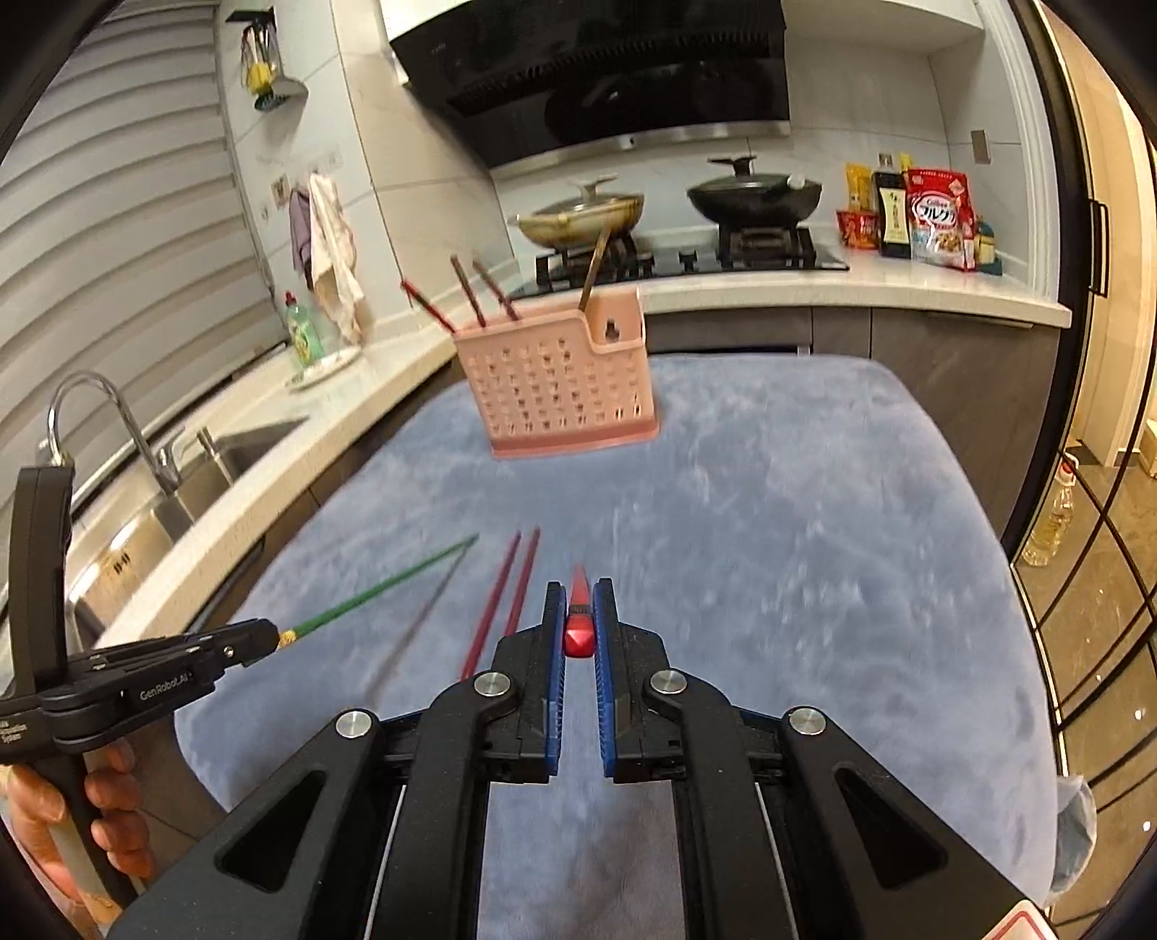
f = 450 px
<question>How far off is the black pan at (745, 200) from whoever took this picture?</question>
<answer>742 mm.</answer>
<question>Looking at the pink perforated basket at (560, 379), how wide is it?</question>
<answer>180 mm.</answer>
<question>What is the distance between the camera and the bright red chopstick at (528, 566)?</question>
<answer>348 mm.</answer>
